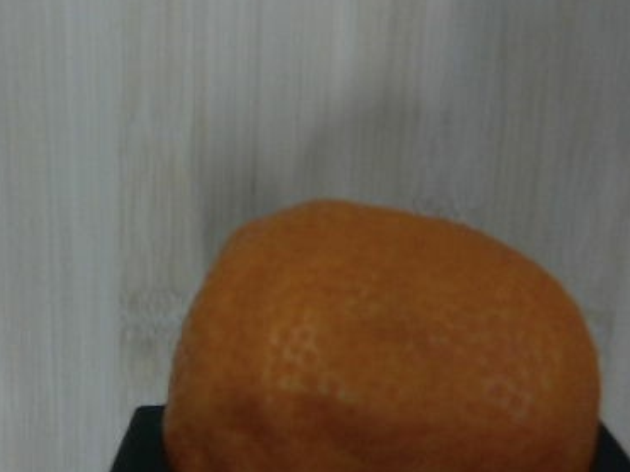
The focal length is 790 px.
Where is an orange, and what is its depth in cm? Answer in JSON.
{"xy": [382, 399], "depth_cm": 11.8}
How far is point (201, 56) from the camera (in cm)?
19.5
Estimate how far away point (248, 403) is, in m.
0.122
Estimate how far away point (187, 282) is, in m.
0.208
